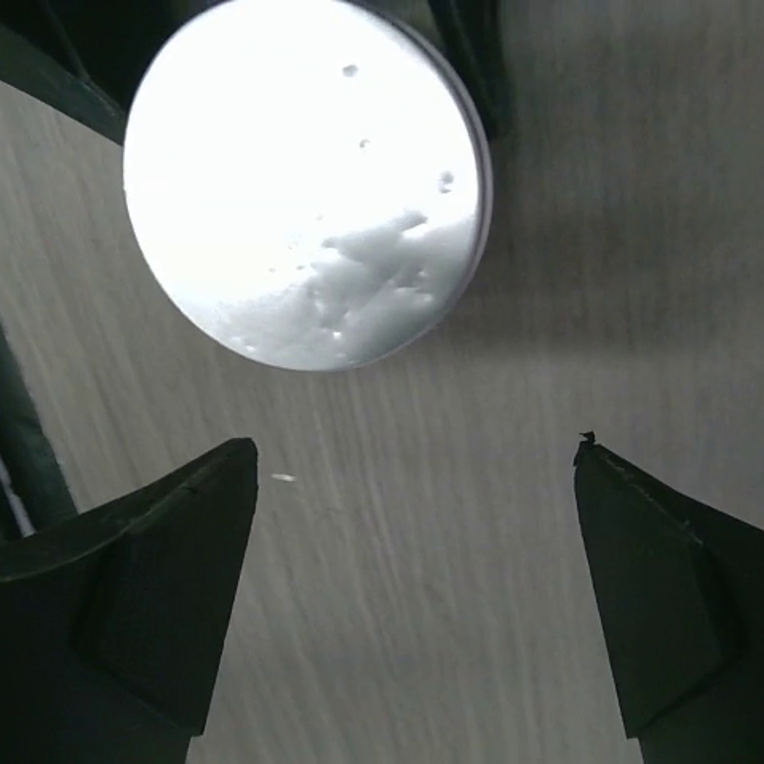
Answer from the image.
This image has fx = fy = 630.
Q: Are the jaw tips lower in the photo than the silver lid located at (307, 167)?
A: yes
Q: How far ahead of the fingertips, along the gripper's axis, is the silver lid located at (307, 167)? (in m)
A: 0.038
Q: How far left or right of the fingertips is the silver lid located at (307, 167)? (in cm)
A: left by 2.2
